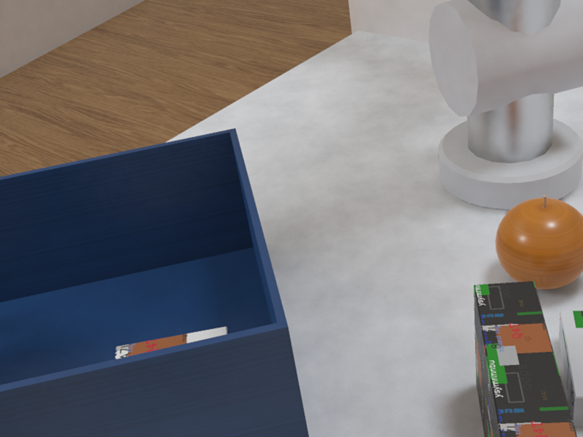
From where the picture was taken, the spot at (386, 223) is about 29 inches away.
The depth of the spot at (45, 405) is 18 inches.
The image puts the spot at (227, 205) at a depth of 28 inches.
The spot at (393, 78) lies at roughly 39 inches from the camera.
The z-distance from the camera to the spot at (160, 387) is 18 inches.
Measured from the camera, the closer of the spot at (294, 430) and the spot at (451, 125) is the spot at (294, 430).
